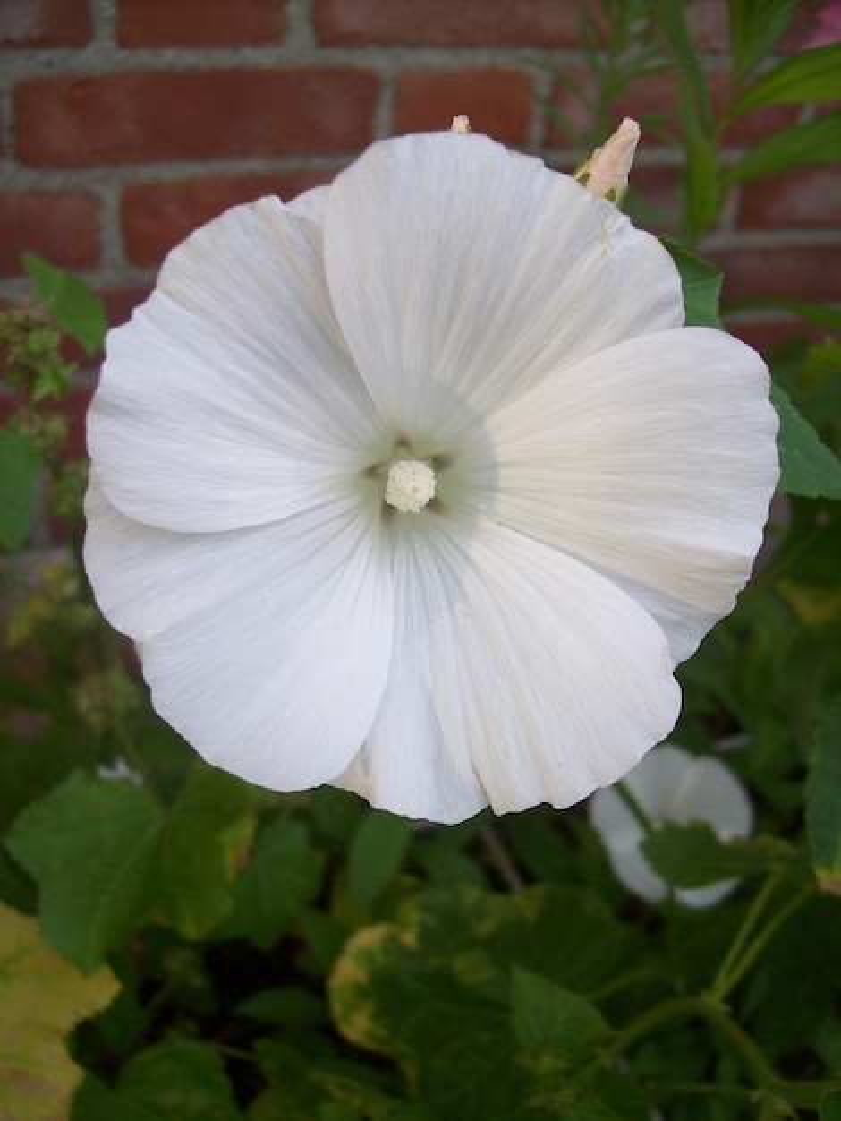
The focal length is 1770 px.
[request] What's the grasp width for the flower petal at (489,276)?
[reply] approx. 0.046 m
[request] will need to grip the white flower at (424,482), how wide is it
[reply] approx. 0.088 m
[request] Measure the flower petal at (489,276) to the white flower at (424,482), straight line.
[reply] approx. 0.032 m
